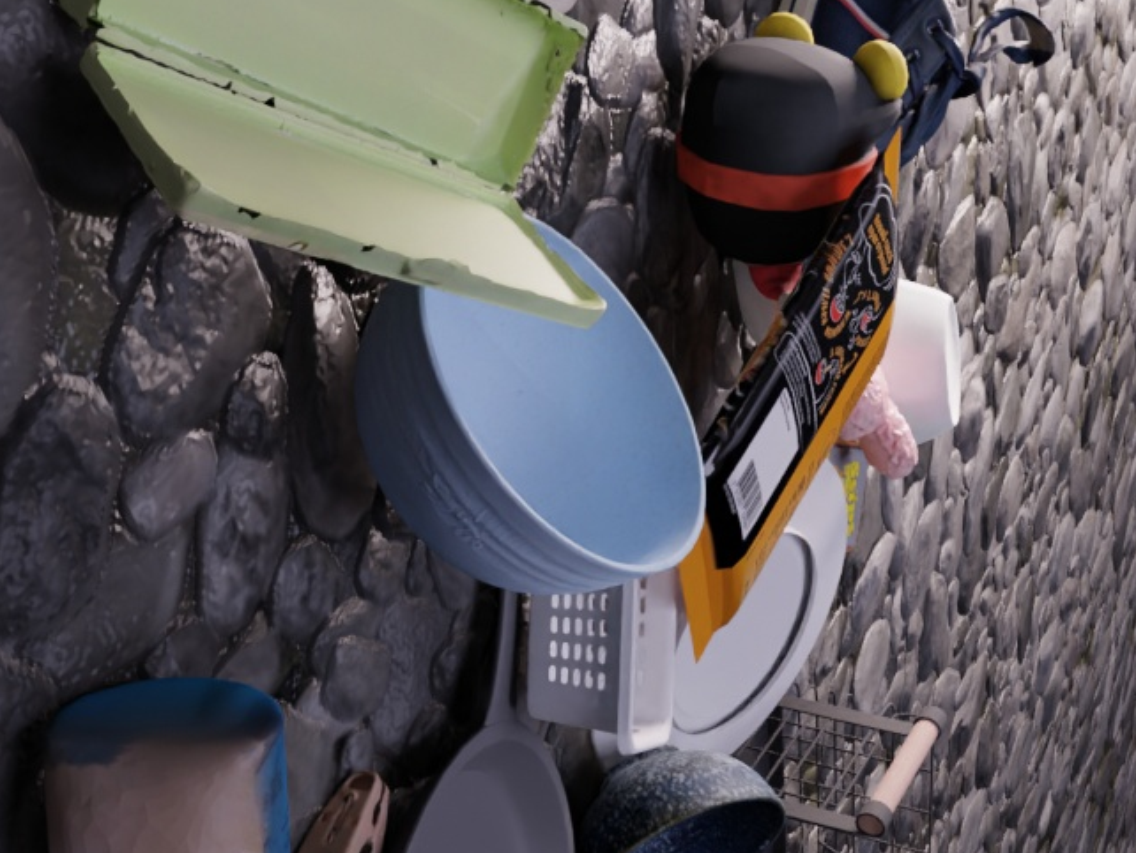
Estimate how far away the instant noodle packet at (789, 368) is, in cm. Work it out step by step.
Edge pixels: (893, 150), (695, 651)
True size ≈ 25.6 cm
Size in pixels = √((893 - 695)² + (651 - 150)²) = 539 px
Focal length ≈ 1620 px
Distance from the camera = focal length · true size / size in pixels = 1620 · 25.6 / 539 = 76.9 cm
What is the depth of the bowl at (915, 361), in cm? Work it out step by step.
Edge pixels: (918, 282), (917, 442)
True size ≈ 10.1 cm
Size in pixels = √((918 - 917)² + (442 - 282)²) = 160 px
Distance from the camera = focal length · true size / size in pixels = 1620 · 10.1 / 160 = 102.3 cm
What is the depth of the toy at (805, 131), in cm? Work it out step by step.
Edge pixels: (882, 39), (722, 255)
True size ≈ 13.0 cm
Size in pixels = √((882 - 722)² + (255 - 39)²) = 269 px
Distance from the camera = focal length · true size / size in pixels = 1620 · 13.0 / 269 = 78.3 cm
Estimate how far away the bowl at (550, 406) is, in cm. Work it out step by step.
Edge pixels: (531, 221), (529, 594)
True size ≈ 13.8 cm
Size in pixels = √((531 - 529)² + (594 - 221)²) = 373 px
Distance from the camera = focal length · true size / size in pixels = 1620 · 13.8 / 373 = 59.9 cm
